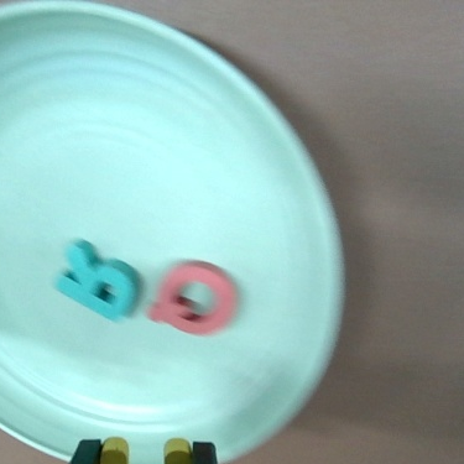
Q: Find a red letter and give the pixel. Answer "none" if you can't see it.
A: (197, 297)
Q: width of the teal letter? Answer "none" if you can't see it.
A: 3.3 cm.
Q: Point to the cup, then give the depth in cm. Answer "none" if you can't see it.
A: none
